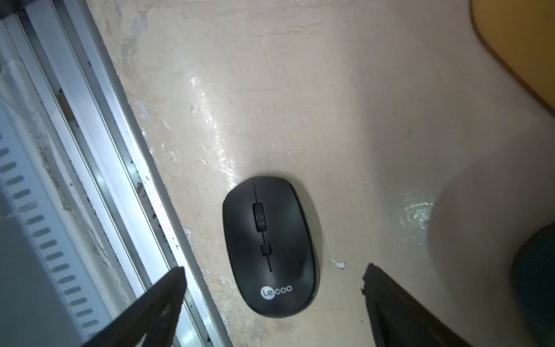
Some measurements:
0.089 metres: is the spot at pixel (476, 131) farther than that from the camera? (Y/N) Y.
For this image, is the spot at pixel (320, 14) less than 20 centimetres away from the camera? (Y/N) Y.
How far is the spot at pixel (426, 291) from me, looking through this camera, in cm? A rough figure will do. 15 centimetres.
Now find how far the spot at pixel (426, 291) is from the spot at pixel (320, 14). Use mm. 203 millimetres.
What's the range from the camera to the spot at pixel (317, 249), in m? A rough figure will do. 0.15 metres.
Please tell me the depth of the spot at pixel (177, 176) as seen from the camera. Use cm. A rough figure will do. 15 centimetres.
